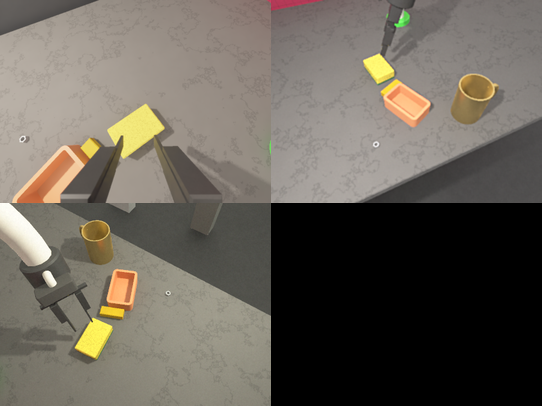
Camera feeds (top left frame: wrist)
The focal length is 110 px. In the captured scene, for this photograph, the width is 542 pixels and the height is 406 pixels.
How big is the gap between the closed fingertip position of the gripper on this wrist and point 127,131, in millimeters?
55

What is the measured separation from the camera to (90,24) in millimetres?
343

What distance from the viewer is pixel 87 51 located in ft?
1.01

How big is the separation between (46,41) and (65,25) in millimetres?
83

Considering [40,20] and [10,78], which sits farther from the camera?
[40,20]

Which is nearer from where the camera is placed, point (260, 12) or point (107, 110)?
point (107, 110)

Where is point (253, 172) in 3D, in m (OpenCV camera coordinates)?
(0.208, 0.124, 0.188)

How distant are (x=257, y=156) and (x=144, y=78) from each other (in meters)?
0.26

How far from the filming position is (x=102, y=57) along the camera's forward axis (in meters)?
0.29

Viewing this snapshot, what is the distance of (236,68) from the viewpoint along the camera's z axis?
0.846ft

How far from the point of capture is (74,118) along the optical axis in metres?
0.24

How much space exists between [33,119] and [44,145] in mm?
70

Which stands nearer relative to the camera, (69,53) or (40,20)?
(69,53)

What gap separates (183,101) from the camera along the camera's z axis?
239 mm

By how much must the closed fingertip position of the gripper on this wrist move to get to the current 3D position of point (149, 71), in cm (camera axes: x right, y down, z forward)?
(3.0, -12.7, 12.8)

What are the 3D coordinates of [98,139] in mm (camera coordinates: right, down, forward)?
(-78, 79, 224)

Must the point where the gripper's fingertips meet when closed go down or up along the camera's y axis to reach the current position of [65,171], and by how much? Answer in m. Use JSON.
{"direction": "down", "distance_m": 0.082}

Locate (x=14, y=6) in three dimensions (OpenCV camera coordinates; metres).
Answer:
(-0.368, -0.291, 0.326)

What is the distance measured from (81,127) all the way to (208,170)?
0.26 m

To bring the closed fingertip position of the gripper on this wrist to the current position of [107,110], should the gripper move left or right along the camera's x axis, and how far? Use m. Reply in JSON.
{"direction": "left", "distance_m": 0.067}

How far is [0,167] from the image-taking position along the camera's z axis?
0.716 ft

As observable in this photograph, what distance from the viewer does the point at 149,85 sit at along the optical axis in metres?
0.26

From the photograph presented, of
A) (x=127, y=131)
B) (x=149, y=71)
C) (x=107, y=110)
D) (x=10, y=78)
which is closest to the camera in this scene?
(x=127, y=131)

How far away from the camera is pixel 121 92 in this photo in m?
0.26

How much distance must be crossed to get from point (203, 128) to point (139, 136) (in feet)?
0.44

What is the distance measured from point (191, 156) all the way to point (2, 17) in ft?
2.14

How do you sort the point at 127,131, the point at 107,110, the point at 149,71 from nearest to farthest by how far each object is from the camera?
the point at 127,131
the point at 107,110
the point at 149,71
